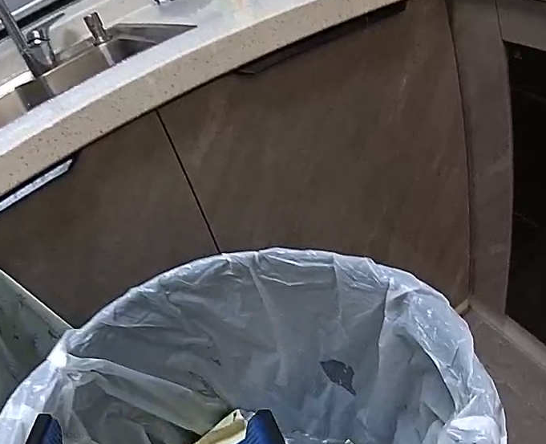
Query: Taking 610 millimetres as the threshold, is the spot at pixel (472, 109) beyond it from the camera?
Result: Yes
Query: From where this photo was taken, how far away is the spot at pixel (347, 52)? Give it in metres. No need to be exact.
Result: About 0.65 metres
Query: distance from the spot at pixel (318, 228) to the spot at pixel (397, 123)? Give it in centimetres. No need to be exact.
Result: About 21 centimetres
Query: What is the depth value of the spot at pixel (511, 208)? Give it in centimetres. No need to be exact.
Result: About 86 centimetres
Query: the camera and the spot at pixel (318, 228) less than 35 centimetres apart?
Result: No
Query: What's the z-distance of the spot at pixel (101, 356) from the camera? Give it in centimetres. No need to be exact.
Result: About 28 centimetres
